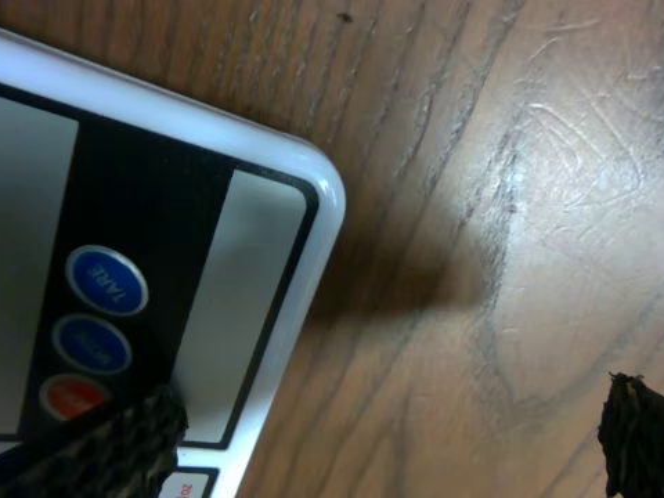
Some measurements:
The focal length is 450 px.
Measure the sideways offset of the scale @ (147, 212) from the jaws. Left: 4.1 cm.
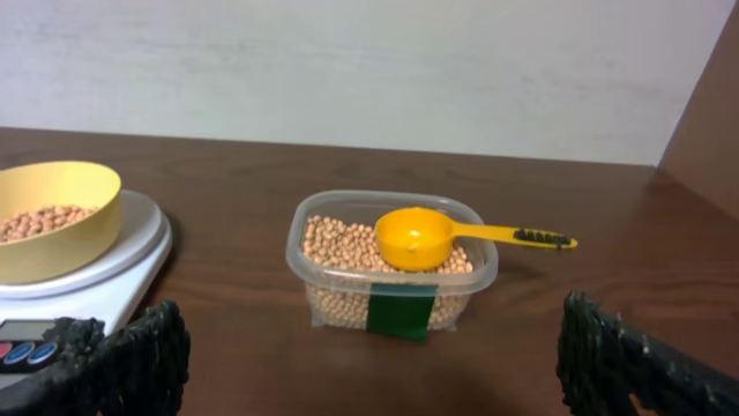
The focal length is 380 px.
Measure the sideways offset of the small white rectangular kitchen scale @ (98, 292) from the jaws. Left: 20.2 cm.
